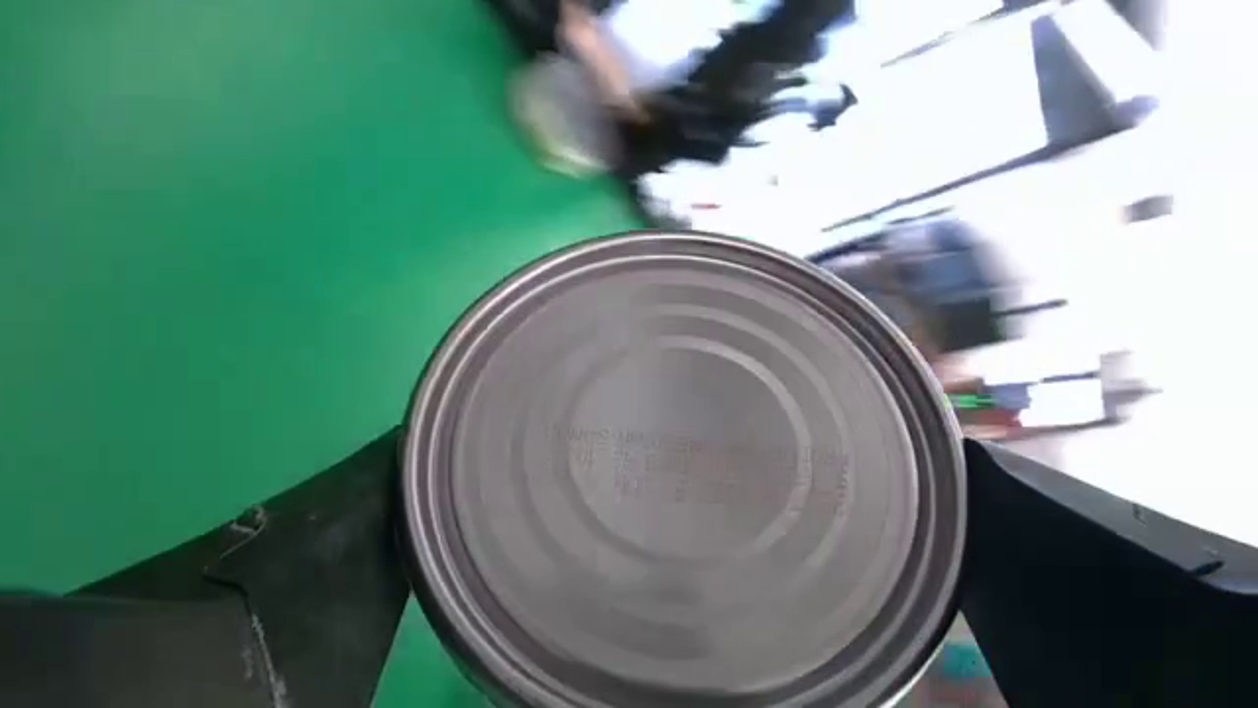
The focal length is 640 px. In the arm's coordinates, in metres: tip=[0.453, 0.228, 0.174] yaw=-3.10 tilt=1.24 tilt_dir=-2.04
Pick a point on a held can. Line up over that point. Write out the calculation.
Held can: pixel (685, 469)
Going straight down, the gripper lands at: (691, 464)
Error right in the image ≈ -0.012 m
Error up in the image ≈ -0.007 m
Image right, in the arm's axes = (cos(yaw), sin(yaw)) = (cos(-3.10), sin(-3.10)) = (-0.999, -0.042)
Image up, in the arm's axes = (-sin(yaw), cos(yaw)) = (0.042, -0.999)
Move = error right · image right + error up · image up = -0.012 · (-0.999, -0.042) + (-0.007) · (0.042, -0.999) = (0.012, 0.007) m
New position = tip + move = (0.453, 0.228) + (0.012, 0.007) = (0.465, 0.235) m
Distance to move = √(0.012² + 0.007²) = 0.014 m
Already lined up (within 0.02 m)? 0.014 < 0.02, so yes
